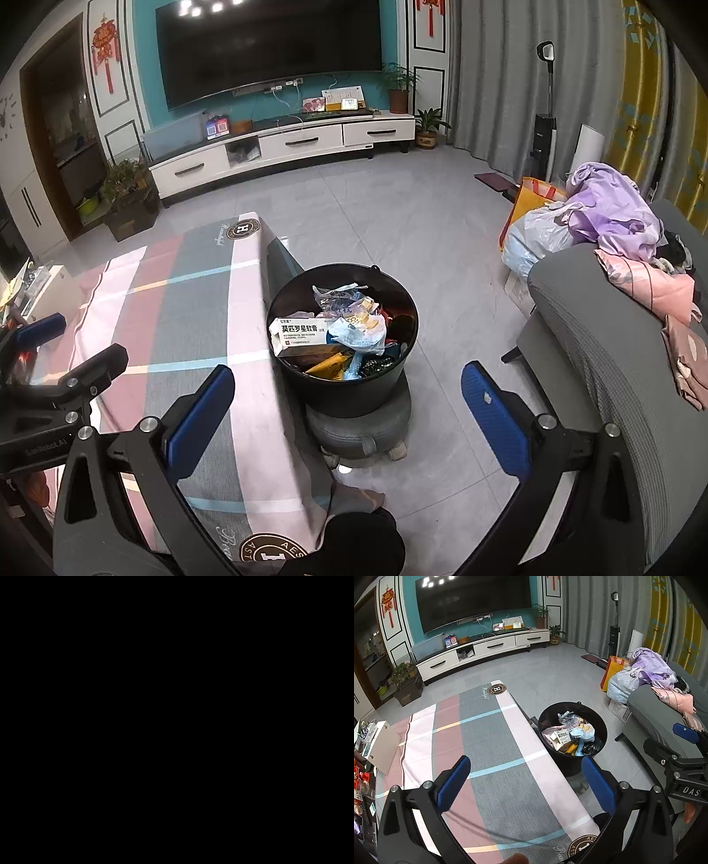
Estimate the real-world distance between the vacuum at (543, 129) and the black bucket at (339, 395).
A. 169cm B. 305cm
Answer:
A. 169cm
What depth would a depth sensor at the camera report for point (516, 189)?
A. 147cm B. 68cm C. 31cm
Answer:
A. 147cm
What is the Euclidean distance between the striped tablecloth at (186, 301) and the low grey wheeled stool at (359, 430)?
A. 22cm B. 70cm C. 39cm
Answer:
C. 39cm
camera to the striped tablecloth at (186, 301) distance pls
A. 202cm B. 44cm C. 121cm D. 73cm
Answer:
B. 44cm
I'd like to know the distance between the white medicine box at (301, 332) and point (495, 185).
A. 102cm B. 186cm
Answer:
B. 186cm
